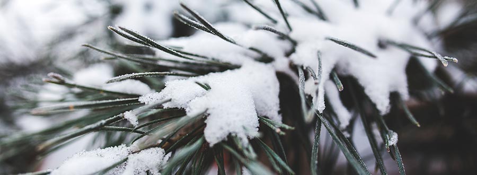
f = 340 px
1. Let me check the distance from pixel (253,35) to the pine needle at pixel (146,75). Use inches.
Estimated: 2.7 inches.
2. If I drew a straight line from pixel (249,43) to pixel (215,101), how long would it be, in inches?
Straight line: 2.1 inches.
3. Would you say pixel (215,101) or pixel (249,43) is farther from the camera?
Pixel (249,43).
